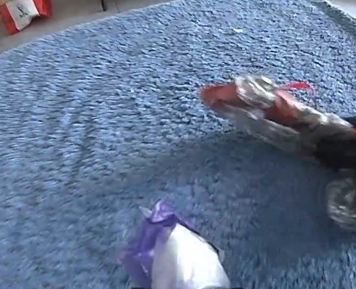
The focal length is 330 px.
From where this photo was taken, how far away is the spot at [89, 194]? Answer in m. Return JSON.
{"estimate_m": 0.179}
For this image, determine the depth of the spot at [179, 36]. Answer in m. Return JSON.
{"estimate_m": 0.281}
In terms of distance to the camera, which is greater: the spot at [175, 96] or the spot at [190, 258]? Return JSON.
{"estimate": "spot at [175, 96]"}
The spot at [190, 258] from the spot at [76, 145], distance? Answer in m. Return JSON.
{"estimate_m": 0.124}
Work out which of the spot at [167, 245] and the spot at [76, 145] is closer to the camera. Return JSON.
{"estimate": "spot at [167, 245]"}
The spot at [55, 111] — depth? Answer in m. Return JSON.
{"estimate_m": 0.232}
